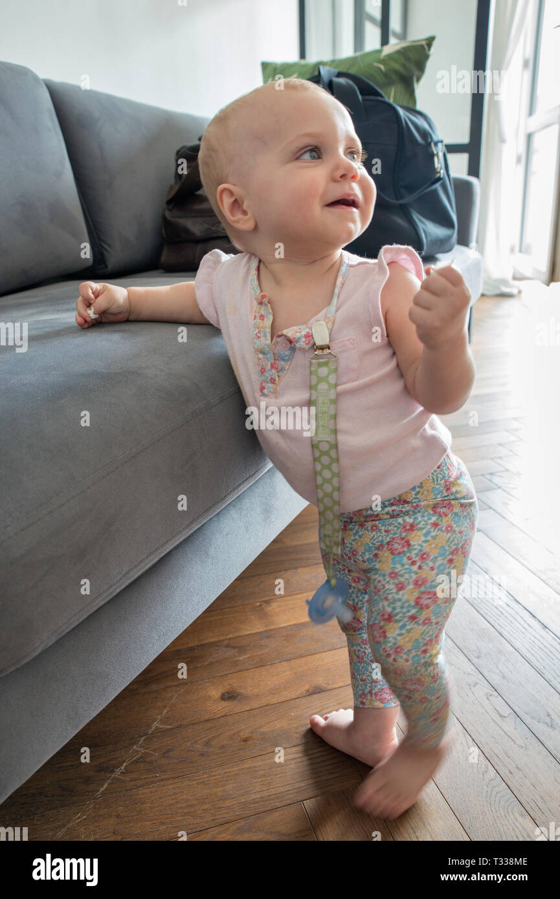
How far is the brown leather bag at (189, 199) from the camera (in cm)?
152.0
